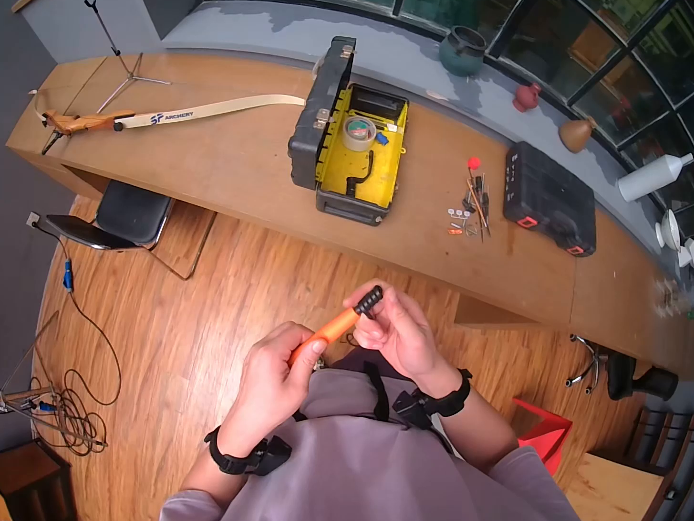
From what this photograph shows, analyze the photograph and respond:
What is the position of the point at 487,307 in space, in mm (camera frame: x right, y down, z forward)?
(833, 269, 1578)

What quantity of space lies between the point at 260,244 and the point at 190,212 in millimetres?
454

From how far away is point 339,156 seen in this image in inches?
30.74

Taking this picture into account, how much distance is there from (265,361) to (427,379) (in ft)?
0.622

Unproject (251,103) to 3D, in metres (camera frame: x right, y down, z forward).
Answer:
(-0.276, -0.466, 0.744)

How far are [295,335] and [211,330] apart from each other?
4.214ft

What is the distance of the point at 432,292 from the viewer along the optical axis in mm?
1589

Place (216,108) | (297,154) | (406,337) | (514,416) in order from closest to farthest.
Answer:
(406,337) → (297,154) → (216,108) → (514,416)

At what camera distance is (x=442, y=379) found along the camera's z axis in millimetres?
321

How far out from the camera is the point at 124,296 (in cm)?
131.2

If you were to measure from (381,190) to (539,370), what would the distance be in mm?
1899

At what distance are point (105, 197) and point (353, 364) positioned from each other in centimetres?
129.1

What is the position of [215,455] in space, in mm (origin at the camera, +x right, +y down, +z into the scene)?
(-151, 230, 264)

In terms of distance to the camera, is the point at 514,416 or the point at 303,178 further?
the point at 514,416

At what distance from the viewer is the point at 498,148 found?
86.1 cm

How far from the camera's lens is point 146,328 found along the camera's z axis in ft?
4.249

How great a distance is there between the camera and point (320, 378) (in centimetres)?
52.6

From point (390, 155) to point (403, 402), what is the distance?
2.205ft

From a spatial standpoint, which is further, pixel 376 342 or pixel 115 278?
pixel 115 278

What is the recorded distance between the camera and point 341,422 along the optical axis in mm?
353

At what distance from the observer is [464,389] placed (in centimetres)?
33.2

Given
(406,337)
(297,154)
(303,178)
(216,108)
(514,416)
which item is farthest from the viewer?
(514,416)
